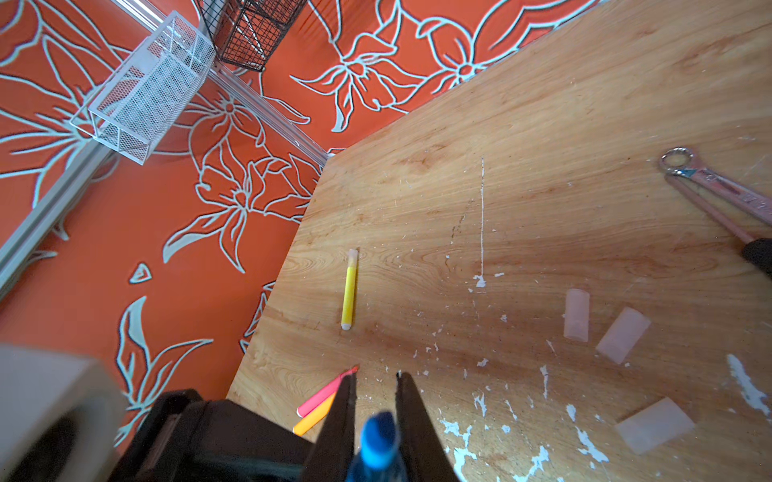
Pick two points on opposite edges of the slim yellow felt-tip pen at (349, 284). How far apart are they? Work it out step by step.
True size ≈ 13.7 cm
Edges: (345, 329), (353, 248)
Size in the image = √((353 − 345)² + (329 − 248)²) = 81 px
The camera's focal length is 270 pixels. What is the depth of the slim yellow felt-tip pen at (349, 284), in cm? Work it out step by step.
Depth = focal length × true size ÷ size in the image = 270 × 13.7 ÷ 81 = 45.7 cm
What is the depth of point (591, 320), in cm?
21.3
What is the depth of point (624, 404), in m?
0.18
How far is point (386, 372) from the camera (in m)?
0.33
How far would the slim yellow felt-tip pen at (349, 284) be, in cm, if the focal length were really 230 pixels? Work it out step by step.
Depth = focal length × true size ÷ size in the image = 230 × 13.7 ÷ 81 = 38.9 cm
